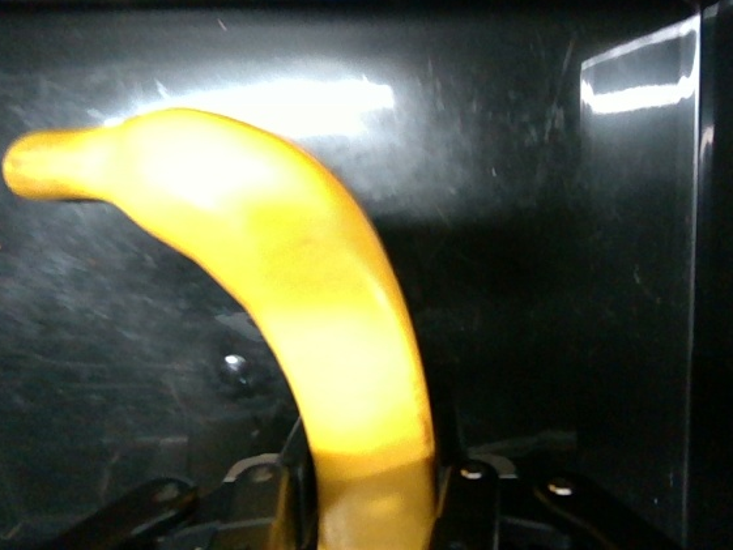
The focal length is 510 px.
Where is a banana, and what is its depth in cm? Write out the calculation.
Pixel: (318, 316)
Edge pixels: (121, 122), (434, 487)
Apparent span = sqrt((434 - 121)**2 + (487 - 122)**2) = 481 px
Real span ~ 11.6 cm
Depth = focal length * real span / apparent span = 510 * 11.6 / 481 = 12.3 cm
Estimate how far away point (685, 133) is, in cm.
16.0
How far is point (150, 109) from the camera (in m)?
0.14
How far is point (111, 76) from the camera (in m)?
0.14
